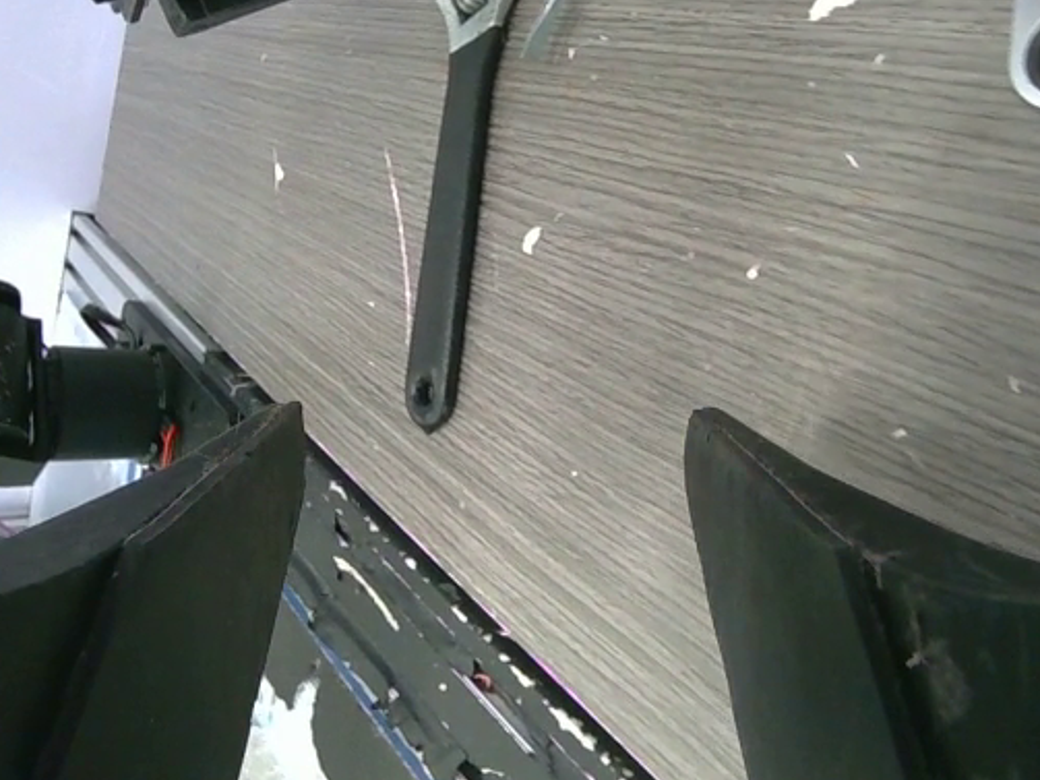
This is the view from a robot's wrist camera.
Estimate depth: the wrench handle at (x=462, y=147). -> 27.4 cm
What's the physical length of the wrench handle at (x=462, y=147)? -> 13.4 cm
